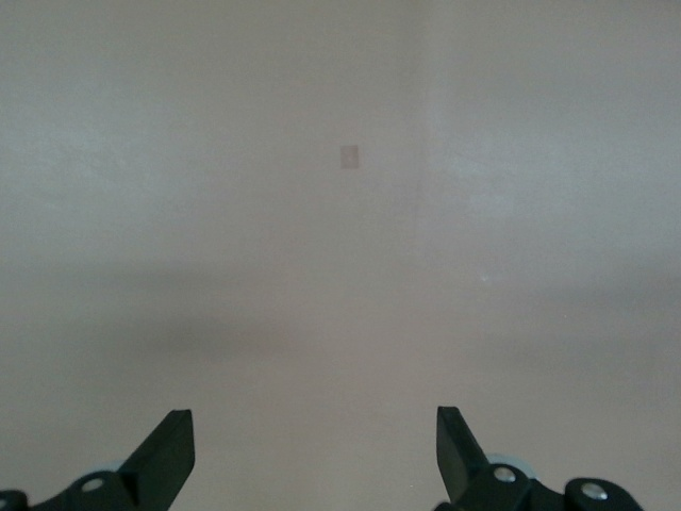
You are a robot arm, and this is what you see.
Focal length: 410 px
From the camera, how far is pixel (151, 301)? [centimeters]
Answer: Approximately 55.6 cm.
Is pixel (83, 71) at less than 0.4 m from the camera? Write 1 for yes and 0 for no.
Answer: 0
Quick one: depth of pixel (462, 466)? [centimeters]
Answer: Approximately 11.6 cm.
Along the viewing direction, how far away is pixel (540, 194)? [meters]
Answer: Approximately 0.553 m.
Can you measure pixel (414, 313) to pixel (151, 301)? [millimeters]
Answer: Approximately 358 mm.
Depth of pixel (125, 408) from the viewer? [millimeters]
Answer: Approximately 572 mm.
